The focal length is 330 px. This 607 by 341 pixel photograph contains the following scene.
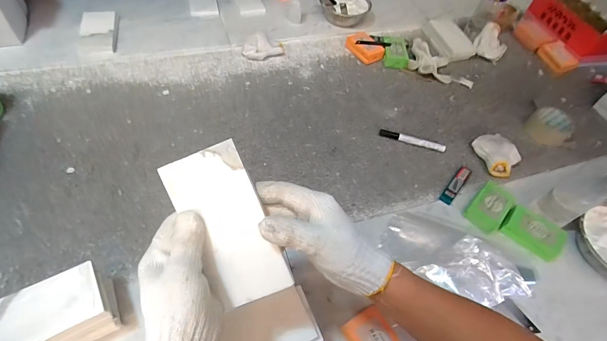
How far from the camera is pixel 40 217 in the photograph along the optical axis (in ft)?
1.855

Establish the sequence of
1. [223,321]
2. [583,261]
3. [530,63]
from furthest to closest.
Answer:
1. [530,63]
2. [583,261]
3. [223,321]

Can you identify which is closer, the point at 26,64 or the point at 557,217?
the point at 557,217

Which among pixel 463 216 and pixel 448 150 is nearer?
pixel 463 216

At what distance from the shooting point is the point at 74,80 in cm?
75.8

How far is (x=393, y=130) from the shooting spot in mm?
766

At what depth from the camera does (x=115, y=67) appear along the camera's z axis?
0.794 m

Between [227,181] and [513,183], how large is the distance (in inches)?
24.88

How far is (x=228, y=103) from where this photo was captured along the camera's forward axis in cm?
76.8

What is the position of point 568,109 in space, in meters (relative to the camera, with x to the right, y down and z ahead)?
(0.698, -0.161, 0.884)

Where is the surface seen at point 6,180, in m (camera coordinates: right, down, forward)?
(-0.537, 0.018, 0.600)

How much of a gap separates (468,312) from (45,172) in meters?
0.715

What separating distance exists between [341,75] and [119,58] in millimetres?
547

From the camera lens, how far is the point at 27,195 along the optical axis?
58.5cm

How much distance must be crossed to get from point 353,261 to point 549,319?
457mm

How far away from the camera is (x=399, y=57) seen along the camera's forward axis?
897mm

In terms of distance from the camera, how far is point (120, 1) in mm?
927

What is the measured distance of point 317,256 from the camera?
0.301 metres

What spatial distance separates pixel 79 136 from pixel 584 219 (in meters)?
0.982

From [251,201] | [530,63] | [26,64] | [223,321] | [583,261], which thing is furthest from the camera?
[530,63]

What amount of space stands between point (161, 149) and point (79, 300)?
1.099 feet

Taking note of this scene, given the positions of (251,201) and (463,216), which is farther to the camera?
(463,216)

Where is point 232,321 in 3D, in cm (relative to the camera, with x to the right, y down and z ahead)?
(-8.6, 18.3, 40.1)
